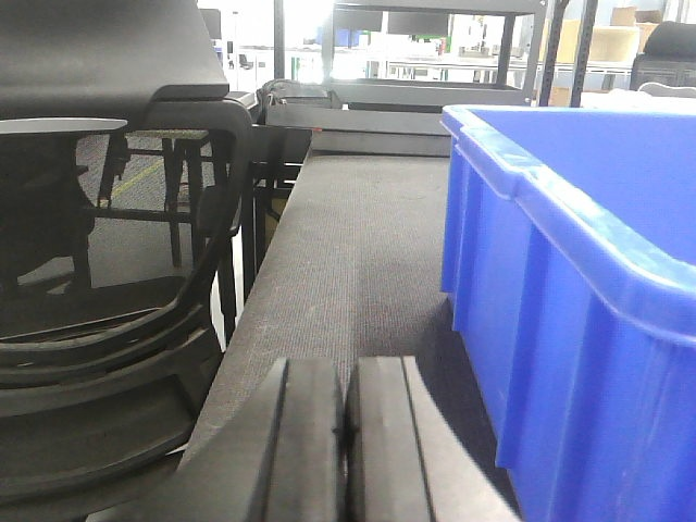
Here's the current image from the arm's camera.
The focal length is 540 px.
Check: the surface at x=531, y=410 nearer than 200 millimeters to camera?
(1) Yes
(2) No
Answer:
(2) No
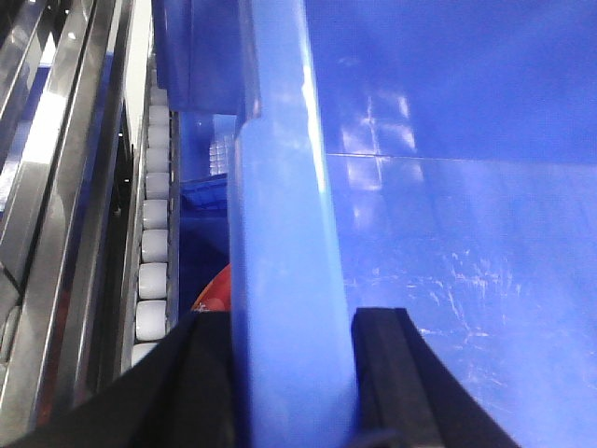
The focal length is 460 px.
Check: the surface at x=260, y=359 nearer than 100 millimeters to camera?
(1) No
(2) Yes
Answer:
(2) Yes
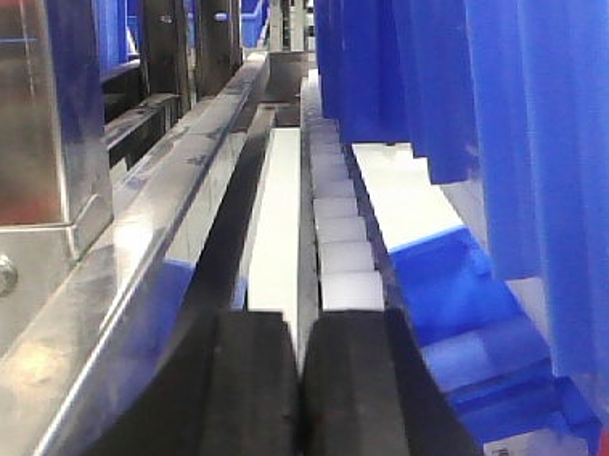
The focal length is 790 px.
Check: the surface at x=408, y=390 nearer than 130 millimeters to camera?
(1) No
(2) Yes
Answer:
(2) Yes
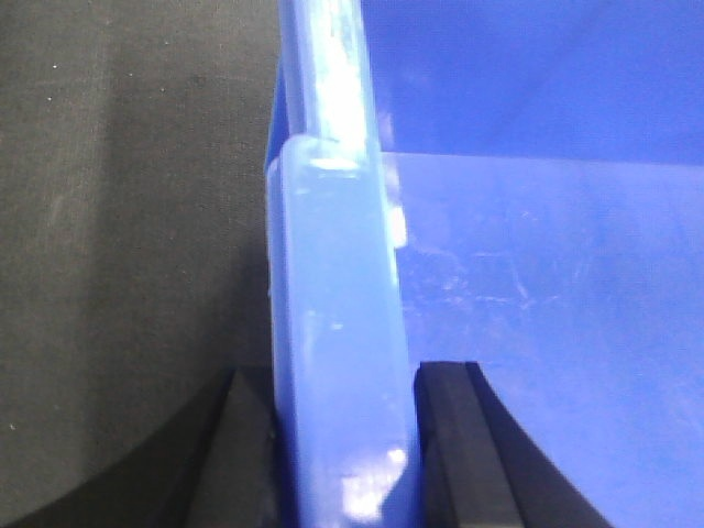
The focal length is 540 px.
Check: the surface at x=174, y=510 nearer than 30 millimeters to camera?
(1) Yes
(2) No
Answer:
(2) No
